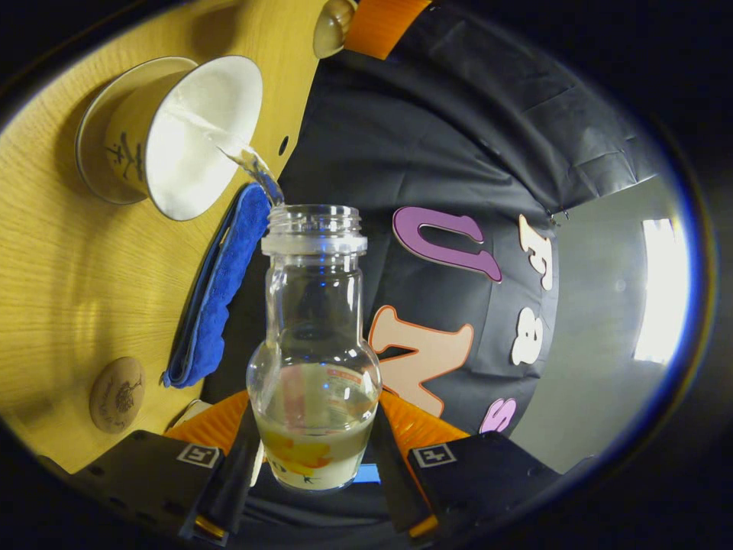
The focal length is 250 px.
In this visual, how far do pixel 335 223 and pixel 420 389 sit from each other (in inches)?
24.54

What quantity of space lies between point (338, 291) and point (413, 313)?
1.847 ft

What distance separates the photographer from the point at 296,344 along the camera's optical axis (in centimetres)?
9.1

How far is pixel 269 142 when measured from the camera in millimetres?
405

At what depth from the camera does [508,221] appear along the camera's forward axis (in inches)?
38.26

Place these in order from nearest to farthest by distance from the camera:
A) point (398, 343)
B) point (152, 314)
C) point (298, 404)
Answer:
point (298, 404), point (152, 314), point (398, 343)

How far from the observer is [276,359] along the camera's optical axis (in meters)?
0.090

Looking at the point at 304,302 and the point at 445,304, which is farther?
the point at 445,304

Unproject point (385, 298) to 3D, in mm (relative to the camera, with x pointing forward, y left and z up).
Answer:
(620, -51, -66)

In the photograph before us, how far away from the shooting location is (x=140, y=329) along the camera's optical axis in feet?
0.496

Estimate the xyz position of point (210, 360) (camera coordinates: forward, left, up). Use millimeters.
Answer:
(281, 219, -142)

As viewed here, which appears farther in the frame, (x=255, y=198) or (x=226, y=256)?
(x=255, y=198)

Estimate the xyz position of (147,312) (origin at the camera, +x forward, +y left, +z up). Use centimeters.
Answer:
(16.4, 20.8, -4.0)

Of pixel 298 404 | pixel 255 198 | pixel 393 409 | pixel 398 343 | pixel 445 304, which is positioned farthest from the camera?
pixel 445 304

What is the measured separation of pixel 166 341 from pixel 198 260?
12.9 cm

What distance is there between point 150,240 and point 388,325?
538 mm

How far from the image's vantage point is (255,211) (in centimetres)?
36.1

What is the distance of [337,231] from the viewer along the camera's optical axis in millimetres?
91

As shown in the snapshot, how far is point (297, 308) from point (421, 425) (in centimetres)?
8.6

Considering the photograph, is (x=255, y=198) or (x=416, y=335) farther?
(x=416, y=335)

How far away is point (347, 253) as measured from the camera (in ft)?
0.305

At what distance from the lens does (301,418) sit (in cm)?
8.2

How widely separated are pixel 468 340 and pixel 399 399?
628 millimetres
